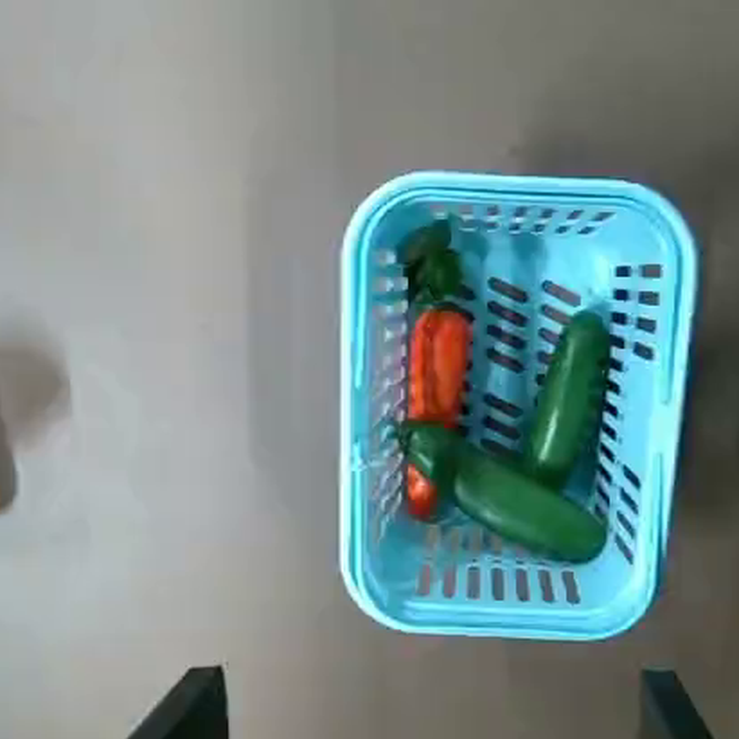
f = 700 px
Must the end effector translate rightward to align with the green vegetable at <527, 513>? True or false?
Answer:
true
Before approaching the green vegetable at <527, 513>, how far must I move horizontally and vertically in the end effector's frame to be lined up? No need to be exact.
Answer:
It's 4 cm to the right and 4 cm down.
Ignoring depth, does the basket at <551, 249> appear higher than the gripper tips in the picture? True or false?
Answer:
True.
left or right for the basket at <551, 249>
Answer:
Looks like right.
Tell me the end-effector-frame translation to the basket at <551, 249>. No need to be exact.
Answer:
The TCP reaches the basket at <551, 249> after a tool-frame translation of 7 cm to the right, 15 cm up and 40 cm forward.
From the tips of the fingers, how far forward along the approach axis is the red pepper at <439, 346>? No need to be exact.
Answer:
37 cm in the pointing direction.
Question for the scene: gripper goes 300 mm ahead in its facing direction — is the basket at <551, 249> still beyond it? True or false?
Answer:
true
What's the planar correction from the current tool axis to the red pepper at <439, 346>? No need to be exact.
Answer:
The sideways and vertical offset from the gripper's axis to the red pepper at <439, 346> is 2 cm to the left and 7 cm up.
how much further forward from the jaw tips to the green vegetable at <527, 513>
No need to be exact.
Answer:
34 cm or so.
